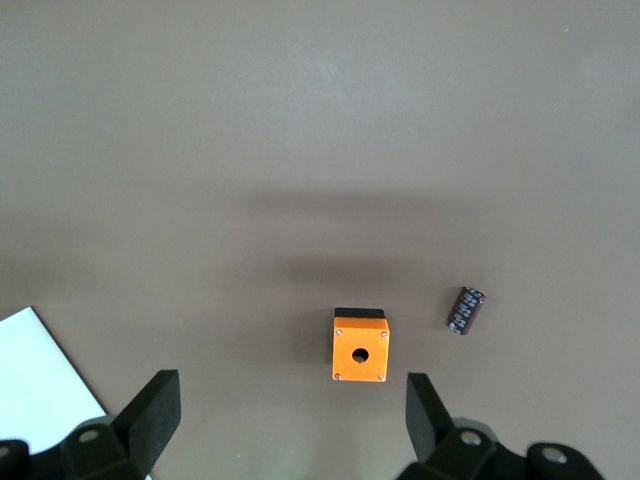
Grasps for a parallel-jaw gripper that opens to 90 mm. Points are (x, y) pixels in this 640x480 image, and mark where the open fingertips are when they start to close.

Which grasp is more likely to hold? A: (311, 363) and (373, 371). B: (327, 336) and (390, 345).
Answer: B

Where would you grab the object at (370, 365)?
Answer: [[326, 342], [391, 345]]

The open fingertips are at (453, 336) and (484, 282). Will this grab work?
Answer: Yes

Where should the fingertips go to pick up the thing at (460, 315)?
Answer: [[445, 295], [481, 317]]

